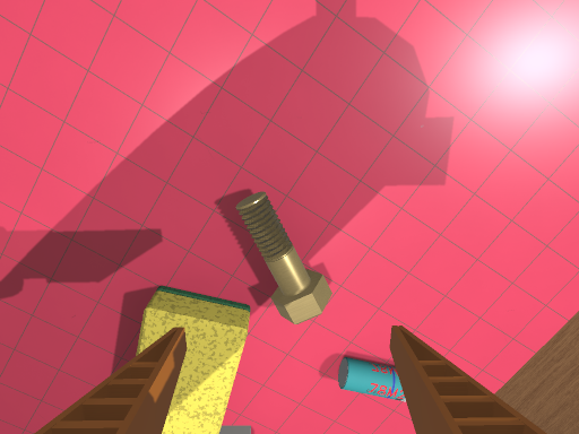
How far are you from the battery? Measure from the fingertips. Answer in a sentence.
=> The battery is located 174 mm from the end effector's fingertips.
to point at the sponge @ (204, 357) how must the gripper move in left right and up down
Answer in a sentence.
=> Lining the jaws up with the sponge @ (204, 357) requires a translation of 52 mm to the left and 91 mm down.
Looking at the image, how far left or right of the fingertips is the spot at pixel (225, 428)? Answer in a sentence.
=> The arm's lateral step to align the jaws with the spot at pixel (225, 428) is 47 mm to the left.
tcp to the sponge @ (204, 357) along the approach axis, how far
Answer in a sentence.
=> Projected onto the approach axis, the distance from the fingertips to the sponge @ (204, 357) comes to 100 mm.
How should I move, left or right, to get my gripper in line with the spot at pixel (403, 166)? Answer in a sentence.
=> Relative to the gripper, the spot at pixel (403, 166) is on the right.
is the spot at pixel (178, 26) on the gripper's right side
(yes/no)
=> no
